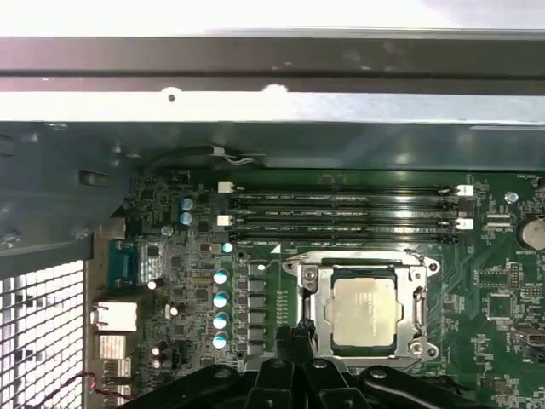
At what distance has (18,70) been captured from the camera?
0.075m

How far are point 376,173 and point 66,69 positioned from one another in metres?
0.182

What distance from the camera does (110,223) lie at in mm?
201

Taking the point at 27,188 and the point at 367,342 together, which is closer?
the point at 27,188

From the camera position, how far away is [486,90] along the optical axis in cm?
7.4

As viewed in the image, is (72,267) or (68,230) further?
(72,267)

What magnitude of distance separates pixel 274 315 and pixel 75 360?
117mm

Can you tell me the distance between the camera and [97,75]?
7.6 centimetres

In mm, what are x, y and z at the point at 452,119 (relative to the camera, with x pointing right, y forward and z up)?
(40, 75, 20)

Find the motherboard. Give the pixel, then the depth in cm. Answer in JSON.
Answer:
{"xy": [498, 294], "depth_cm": 22.3}

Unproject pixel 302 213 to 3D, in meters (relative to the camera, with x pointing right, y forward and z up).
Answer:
(0.021, 0.224, -0.003)

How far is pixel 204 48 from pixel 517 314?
255 mm

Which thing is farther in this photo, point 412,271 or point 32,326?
point 412,271

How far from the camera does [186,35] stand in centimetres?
7.4

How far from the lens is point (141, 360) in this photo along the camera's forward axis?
0.224 metres

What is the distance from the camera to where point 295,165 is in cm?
22.1

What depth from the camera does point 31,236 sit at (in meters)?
0.124
